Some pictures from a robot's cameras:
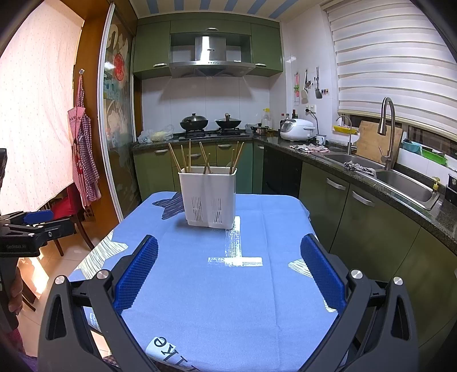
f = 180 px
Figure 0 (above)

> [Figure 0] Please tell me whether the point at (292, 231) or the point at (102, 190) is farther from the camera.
the point at (102, 190)
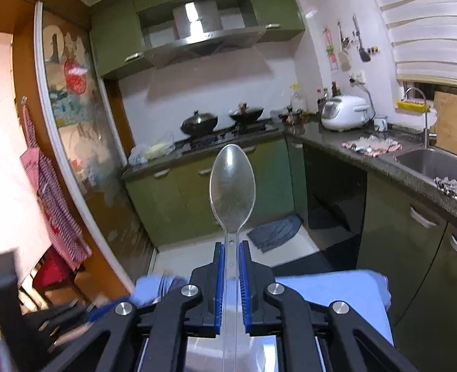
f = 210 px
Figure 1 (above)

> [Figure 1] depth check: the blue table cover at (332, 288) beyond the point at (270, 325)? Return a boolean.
true
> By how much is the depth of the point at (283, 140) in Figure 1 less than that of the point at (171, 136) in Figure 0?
38 centimeters
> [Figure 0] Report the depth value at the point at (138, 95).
approx. 175 centimeters
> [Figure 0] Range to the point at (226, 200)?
approx. 44 centimeters
